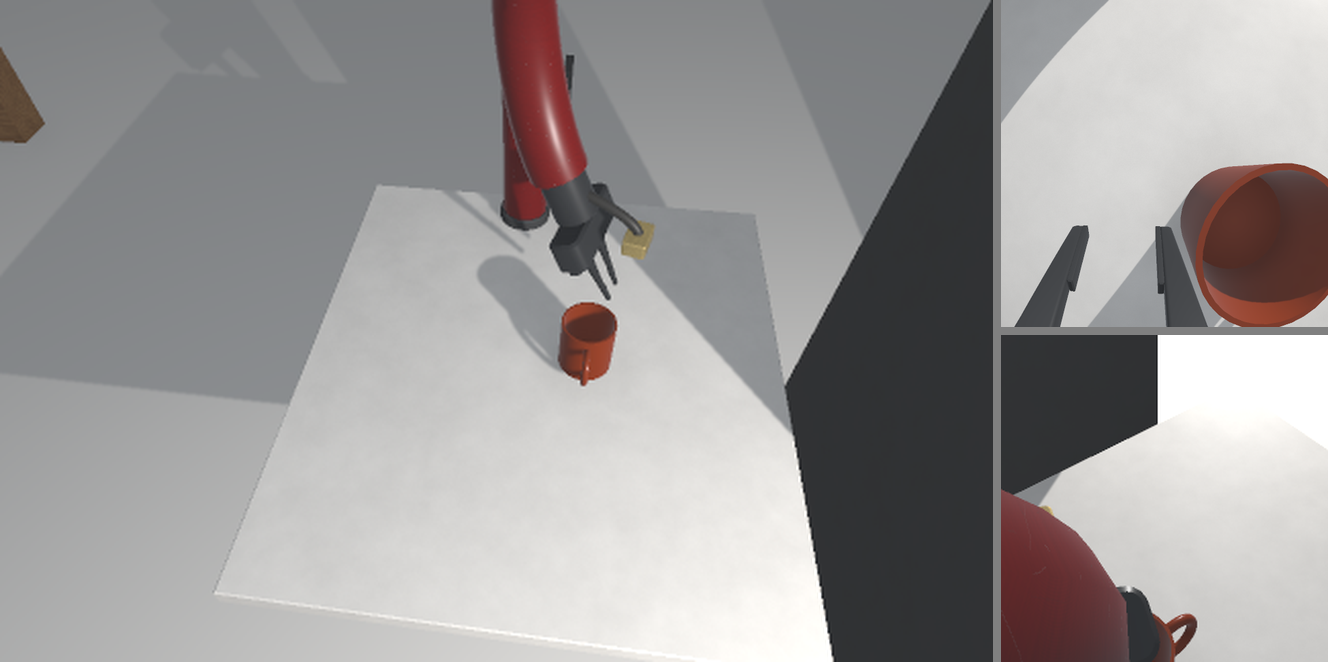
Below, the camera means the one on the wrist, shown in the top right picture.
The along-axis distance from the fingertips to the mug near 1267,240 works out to 5.9 cm.
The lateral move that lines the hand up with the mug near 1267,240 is 10.1 cm right.
